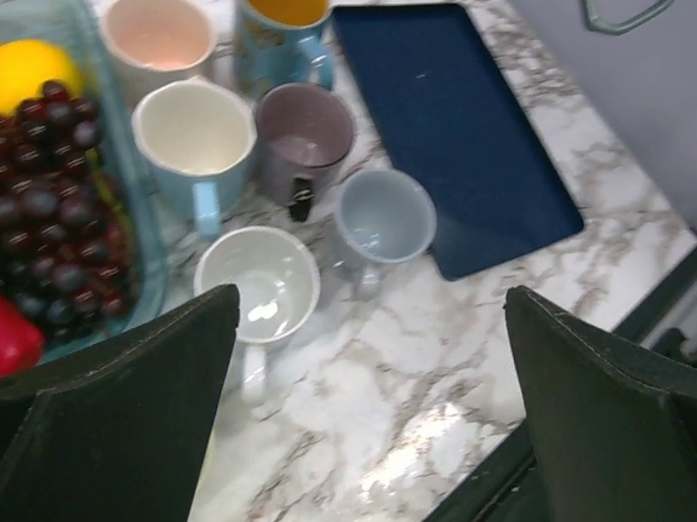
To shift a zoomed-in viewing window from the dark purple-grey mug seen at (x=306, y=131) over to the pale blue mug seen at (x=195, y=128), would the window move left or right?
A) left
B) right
A

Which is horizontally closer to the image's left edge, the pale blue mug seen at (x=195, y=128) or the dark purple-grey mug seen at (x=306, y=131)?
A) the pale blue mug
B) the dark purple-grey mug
A

